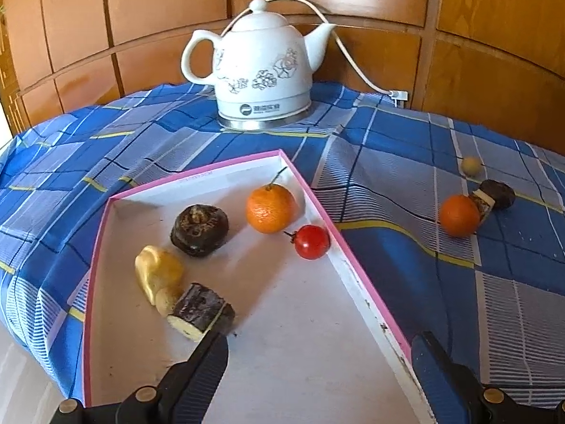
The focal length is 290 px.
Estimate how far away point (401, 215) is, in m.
0.258
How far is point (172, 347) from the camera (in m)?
0.173
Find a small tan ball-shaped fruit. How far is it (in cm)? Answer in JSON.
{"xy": [470, 166], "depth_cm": 32.7}
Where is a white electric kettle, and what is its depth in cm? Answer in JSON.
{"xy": [263, 64], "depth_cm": 32.3}
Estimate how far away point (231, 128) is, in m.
0.396
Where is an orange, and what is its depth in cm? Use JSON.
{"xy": [271, 207], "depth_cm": 22.4}
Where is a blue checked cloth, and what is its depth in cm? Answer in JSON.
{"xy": [532, 302], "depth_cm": 20.8}
